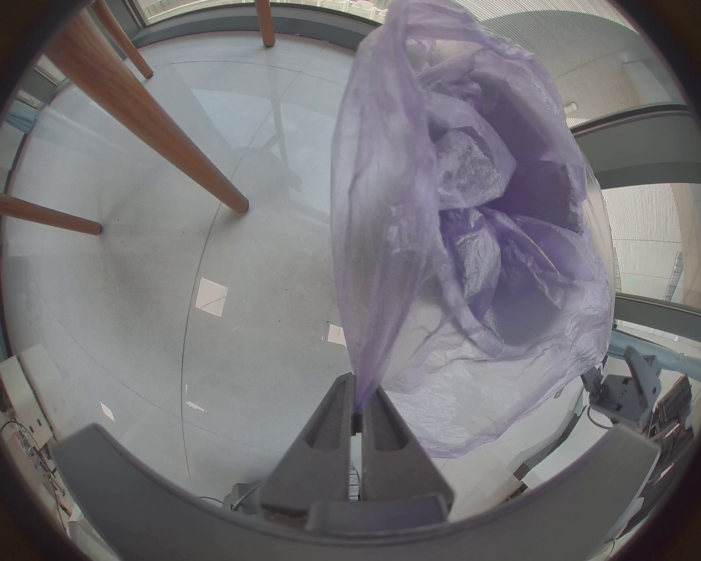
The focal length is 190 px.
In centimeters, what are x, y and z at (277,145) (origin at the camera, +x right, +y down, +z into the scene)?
(-12.6, -23.3, 26.9)

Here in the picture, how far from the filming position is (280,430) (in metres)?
0.316

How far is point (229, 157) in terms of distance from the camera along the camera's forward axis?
25.5 cm

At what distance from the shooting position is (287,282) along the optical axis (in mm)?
294

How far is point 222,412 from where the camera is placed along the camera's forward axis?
0.289 metres

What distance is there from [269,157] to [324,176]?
10.1cm

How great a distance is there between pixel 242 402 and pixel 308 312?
0.229 meters

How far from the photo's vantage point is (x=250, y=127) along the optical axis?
10.01 inches

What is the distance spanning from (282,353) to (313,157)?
1.107ft

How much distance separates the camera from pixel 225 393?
288mm

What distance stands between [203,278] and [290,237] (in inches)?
6.44

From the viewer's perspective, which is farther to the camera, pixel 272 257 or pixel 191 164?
pixel 272 257

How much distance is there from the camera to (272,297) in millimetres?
291

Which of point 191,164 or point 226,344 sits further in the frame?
point 226,344

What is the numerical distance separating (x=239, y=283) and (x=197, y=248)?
0.096m

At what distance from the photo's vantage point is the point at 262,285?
28.6 cm

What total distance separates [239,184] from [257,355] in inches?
11.48

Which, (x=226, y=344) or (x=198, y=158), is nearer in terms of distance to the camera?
(x=198, y=158)

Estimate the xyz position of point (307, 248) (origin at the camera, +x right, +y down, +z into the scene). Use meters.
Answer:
(-0.069, -0.053, 0.297)

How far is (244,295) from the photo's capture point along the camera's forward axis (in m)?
0.282

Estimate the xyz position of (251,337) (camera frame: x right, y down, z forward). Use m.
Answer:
(-0.166, 0.095, 0.290)
